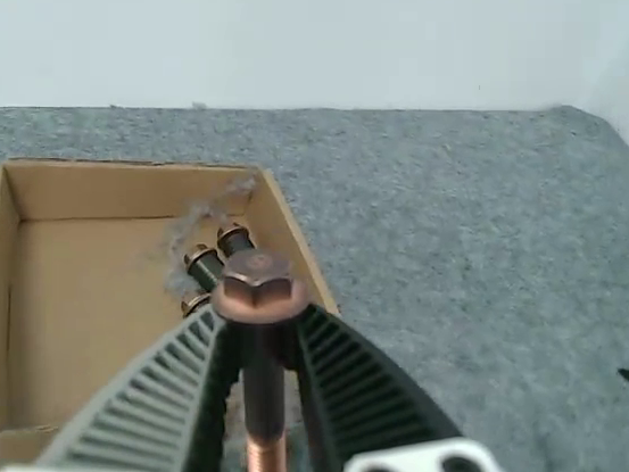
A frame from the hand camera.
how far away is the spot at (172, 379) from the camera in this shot 9.3 centimeters
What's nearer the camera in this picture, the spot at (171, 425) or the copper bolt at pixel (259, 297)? the spot at (171, 425)
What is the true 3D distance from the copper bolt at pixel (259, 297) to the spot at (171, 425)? 3.6 centimeters
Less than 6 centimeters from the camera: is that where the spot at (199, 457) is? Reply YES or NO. NO
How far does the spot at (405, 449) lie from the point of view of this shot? 7.6 centimeters
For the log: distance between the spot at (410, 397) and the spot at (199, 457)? 3.6 centimeters
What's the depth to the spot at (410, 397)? 8.8 centimeters
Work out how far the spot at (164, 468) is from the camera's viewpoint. 7.5 centimeters
